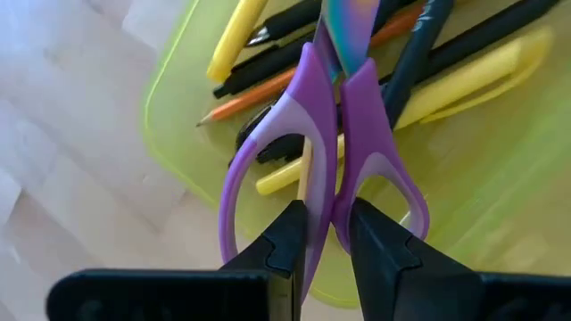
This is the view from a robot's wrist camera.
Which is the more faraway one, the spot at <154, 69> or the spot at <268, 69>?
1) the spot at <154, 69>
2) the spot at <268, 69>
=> 1
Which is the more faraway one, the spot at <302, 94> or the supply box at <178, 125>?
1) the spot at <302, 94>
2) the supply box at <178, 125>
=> 2
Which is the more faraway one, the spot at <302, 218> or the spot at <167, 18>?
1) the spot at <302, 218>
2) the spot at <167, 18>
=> 2
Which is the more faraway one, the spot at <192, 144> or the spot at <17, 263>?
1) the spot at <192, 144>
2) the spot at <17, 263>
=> 2
